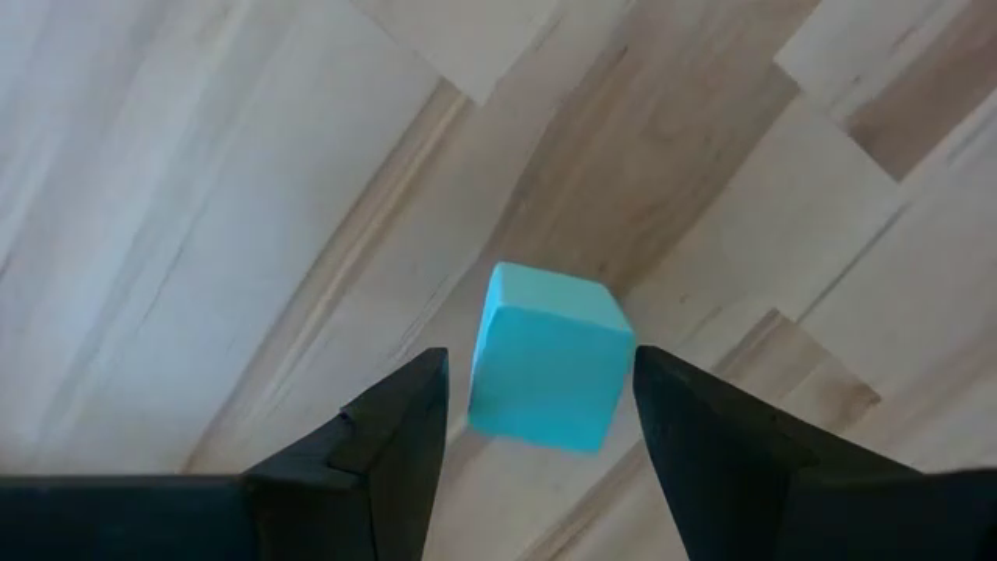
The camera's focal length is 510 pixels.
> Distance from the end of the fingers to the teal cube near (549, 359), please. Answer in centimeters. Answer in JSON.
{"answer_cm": 1.2}
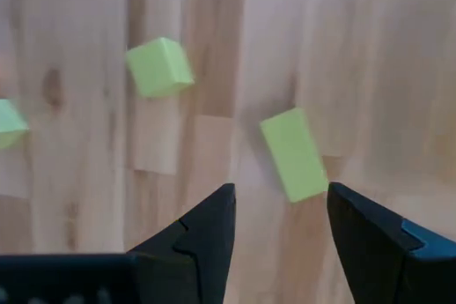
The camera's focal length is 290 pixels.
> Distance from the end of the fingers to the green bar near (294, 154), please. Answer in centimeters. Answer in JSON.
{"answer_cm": 8.8}
